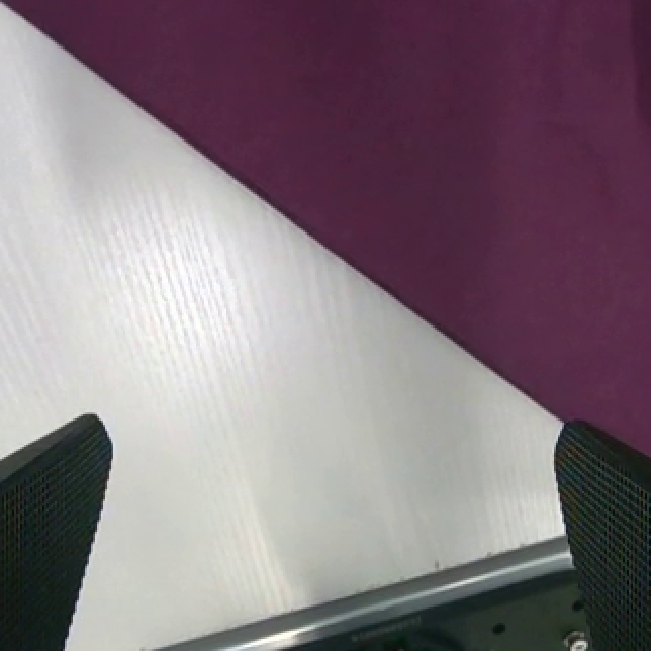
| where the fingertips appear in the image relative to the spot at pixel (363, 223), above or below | below |
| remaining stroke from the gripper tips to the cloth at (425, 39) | 17.2 cm |
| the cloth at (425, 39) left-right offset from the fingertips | right by 3.1 cm |
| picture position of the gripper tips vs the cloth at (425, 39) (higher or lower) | lower |
